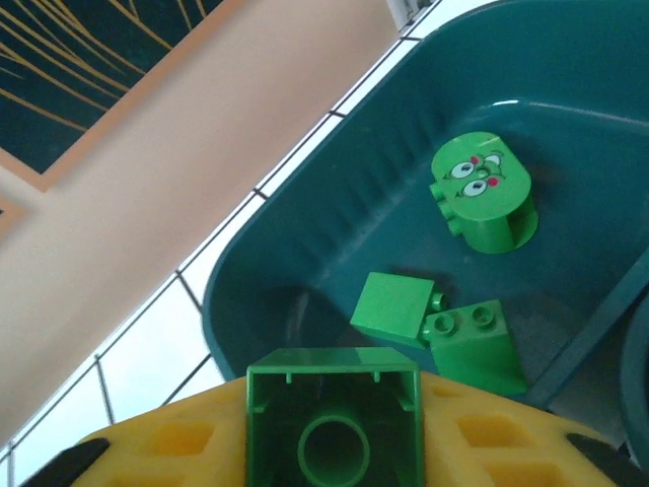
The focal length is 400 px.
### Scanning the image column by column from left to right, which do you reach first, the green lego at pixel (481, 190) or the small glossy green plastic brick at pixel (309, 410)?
the small glossy green plastic brick

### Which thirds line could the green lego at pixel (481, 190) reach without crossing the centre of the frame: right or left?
right

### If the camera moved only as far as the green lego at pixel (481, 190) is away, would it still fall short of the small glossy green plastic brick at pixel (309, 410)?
no

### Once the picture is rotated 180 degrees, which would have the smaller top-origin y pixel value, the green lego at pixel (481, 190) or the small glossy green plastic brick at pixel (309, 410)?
the small glossy green plastic brick

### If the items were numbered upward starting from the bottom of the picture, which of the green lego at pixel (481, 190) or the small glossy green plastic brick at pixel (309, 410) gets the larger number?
the green lego

